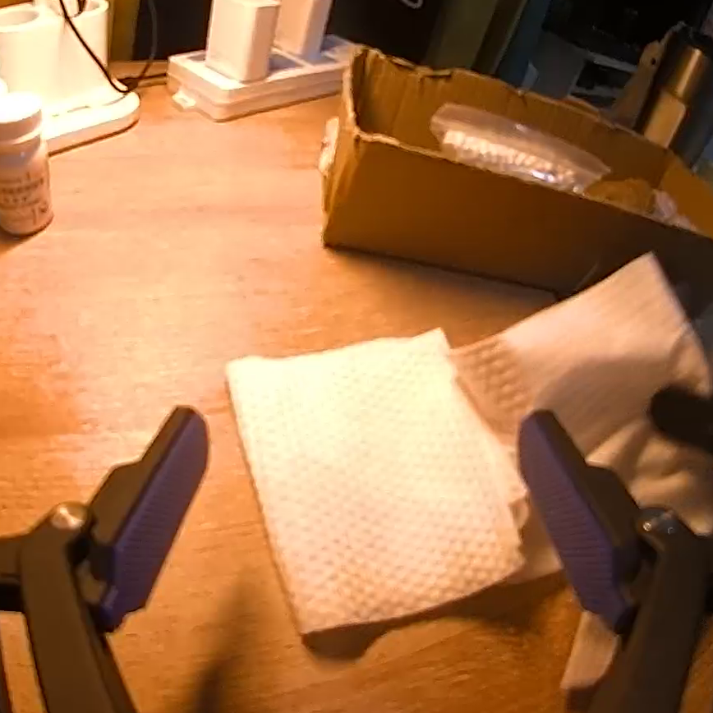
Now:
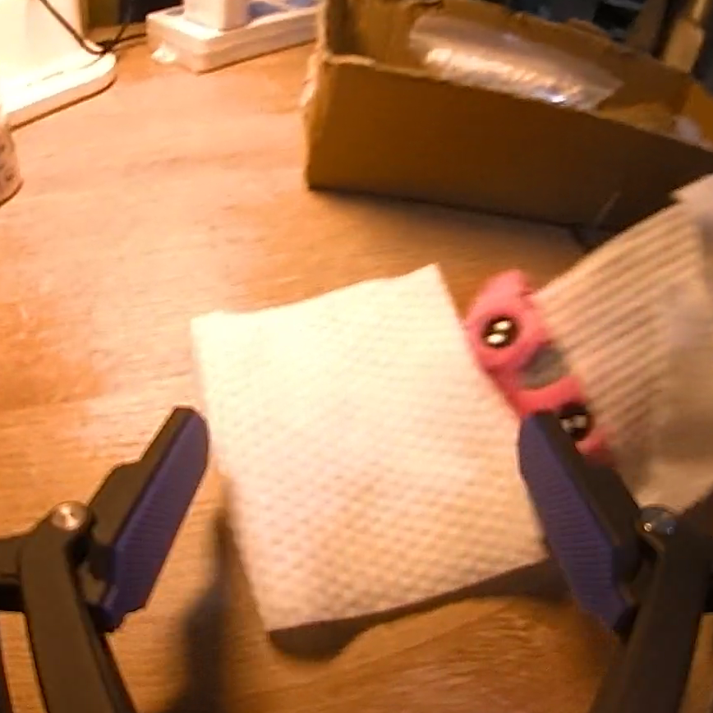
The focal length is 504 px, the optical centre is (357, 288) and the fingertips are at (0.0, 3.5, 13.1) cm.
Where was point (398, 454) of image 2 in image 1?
[409, 485]
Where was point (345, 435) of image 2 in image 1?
[364, 469]
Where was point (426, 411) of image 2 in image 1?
[432, 448]
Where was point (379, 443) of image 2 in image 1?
[393, 476]
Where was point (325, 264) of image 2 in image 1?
[343, 318]
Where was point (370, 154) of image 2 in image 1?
[382, 219]
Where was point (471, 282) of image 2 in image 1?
[468, 341]
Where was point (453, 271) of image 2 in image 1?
[453, 331]
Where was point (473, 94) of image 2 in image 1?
[482, 175]
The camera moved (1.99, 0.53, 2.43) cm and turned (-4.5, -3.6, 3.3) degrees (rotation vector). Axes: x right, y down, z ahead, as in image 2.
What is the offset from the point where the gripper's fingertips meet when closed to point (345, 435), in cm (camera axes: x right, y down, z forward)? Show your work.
Same point in image 1: (364, 469)
Lens distortion: small
Without the rotation = (364, 469) rotated by (4.5, 3.6, -3.3) degrees = (404, 424)
Shift in x = 404 − 345 = 59 px
Pixels from centre = 404 − 357 = 47 px
Depth = (focal length × move right − pixels from centre × move ahead) ÷ shift = (504 × 1.99 − 47 × 2.43) ÷ 59 = (1002.96 − 114.21) ÷ 59 = 888.75 ÷ 59 = 15.1 cm
Right of the camera = (x − centre x) × depth ÷ focal length = (345 − 357) × 15.1 ÷ 504 = -0.4 cm
Down from the camera = (y − centre y) × depth ÷ focal length = (435 − 288) × 15.1 ÷ 504 = 4.4 cm
Offset = (right, down, depth) − fingertips = (-0.4, 4.4, 15.1) − (0.0, 3.5, 13.1) = (-0.4, 0.9, 2.0) cm
Would closing now pinch that exact spot? no
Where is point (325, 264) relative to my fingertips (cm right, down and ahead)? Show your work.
Same point in image 1: (343, 318)
Lens distortion: small
Without the rotation = (343, 318) rotated by (4.5, 3.6, -3.3) degrees = (375, 278)
Shift in x = 375 − 325 = 50 px
Pixels from centre = 375 − 357 = 18 px
Depth = (focal length × move right − pixels from centre × move ahead) ÷ shift = (504 × 1.99 − 18 × 2.43) ÷ 50 = (1002.96 − 43.74) ÷ 50 = 959.22 ÷ 50 = 19.2 cm
Right of the camera = (x − centre x) × depth ÷ focal length = (325 − 357) × 19.2 ÷ 504 = -1.2 cm
Down from the camera = (y − centre y) × depth ÷ focal length = (264 − 288) × 19.2 ÷ 504 = -0.9 cm
Offset = (right, down, depth) − fingertips = (-1.2, -0.9, 19.2) − (0.0, 3.5, 13.1) = (-1.2, -4.4, 6.1) cm
Would closing now pinch that exact spot? no
